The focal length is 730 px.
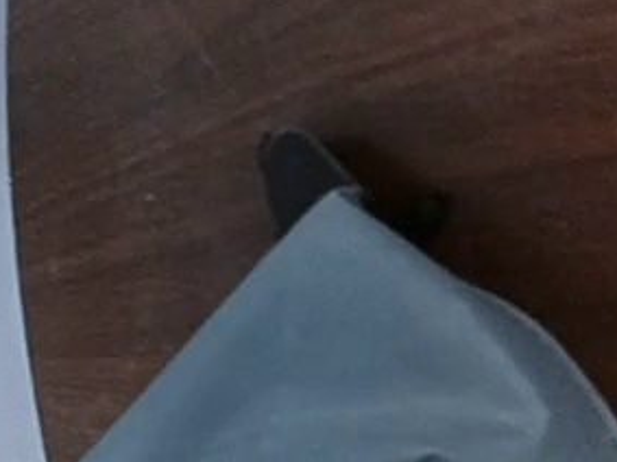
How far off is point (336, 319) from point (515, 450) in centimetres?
3.9

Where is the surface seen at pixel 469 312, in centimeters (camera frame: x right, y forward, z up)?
(2.7, 12.2, -1.4)

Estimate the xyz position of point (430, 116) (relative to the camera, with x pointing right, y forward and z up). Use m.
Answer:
(0.026, 0.158, 0.025)

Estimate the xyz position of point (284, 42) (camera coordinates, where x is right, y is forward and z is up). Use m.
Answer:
(-0.007, 0.183, 0.048)

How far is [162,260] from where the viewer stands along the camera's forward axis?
21.3 centimetres

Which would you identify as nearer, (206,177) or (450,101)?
(450,101)

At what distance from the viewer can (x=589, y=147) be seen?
0.136m

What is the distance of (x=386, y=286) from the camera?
0.423ft

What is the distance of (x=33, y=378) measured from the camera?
0.873 ft

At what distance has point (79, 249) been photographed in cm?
24.1

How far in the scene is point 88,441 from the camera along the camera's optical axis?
245mm

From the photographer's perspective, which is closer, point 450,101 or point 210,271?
point 450,101

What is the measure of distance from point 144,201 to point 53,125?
0.060 metres

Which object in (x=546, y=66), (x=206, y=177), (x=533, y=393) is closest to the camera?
(x=533, y=393)

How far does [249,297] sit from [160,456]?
0.111 ft

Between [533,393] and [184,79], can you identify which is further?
[184,79]

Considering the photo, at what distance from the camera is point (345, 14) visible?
172 mm

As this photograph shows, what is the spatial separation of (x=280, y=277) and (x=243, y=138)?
0.216 ft

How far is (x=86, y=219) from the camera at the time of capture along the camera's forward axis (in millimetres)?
238

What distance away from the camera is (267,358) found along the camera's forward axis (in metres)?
0.132

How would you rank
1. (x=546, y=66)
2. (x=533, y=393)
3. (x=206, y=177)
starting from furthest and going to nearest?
(x=206, y=177), (x=546, y=66), (x=533, y=393)

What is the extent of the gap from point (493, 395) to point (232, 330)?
0.050m

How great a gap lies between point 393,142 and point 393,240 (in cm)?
3.8
